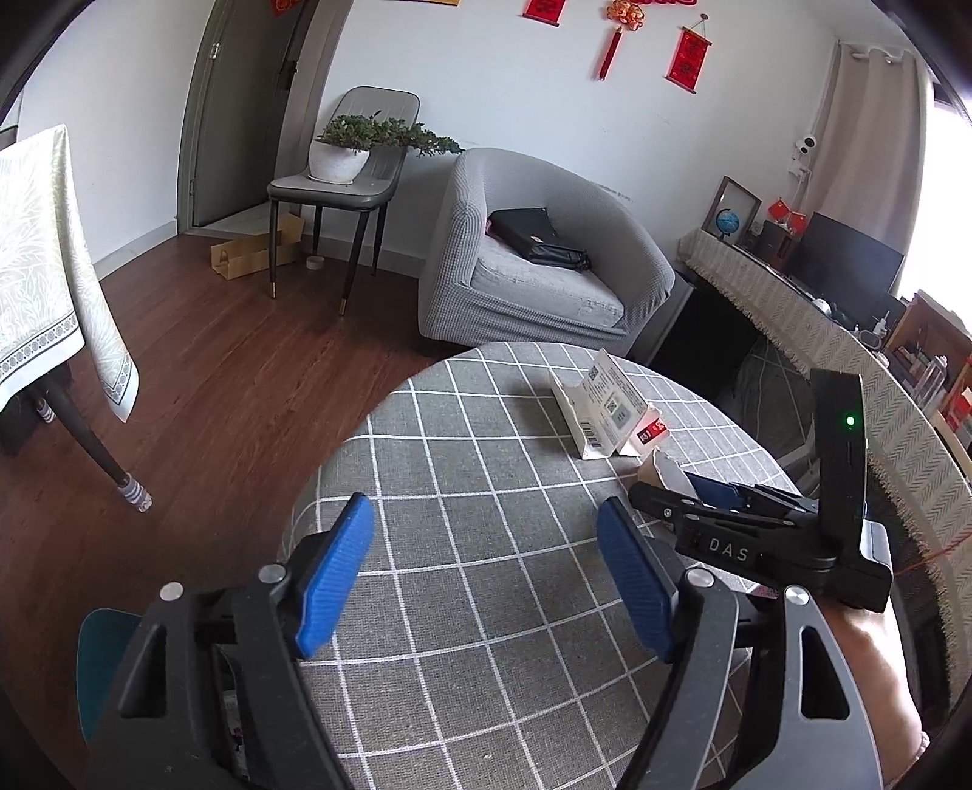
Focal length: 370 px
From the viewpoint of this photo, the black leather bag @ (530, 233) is 115.3 centimetres away.
